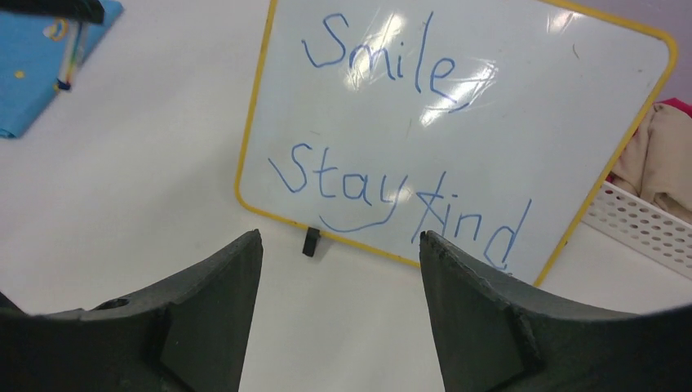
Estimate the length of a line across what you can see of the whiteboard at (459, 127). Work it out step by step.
Actual size ≈ 34.7 cm
Endpoints: (253, 89), (616, 156)
Apparent size = √((616 − 253)² + (156 − 89)²) = 369 px
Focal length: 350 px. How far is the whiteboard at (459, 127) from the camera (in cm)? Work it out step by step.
Distance from the camera = focal length × actual size / apparent size = 350 × 34.7 / 369 = 32.9 cm
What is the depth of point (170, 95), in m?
0.491
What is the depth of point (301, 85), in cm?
33.7
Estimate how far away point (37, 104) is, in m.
0.437
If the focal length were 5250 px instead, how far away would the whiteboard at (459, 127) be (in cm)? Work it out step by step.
Distance from the camera = focal length × actual size / apparent size = 5250 × 34.7 / 369 = 493.7 cm
